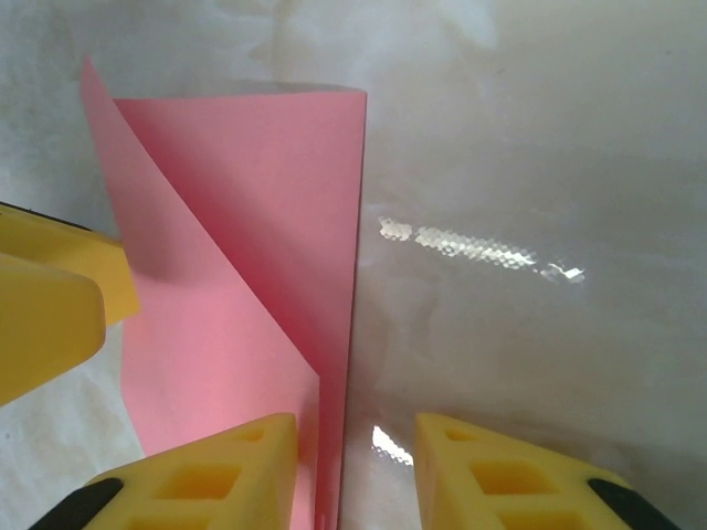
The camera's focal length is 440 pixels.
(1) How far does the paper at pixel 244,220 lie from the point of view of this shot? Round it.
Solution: 5 inches
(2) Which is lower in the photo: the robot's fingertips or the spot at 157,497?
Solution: the spot at 157,497
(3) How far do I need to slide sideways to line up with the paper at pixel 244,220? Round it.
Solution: 1 inch to the left
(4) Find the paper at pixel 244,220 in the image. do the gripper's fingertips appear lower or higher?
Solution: lower
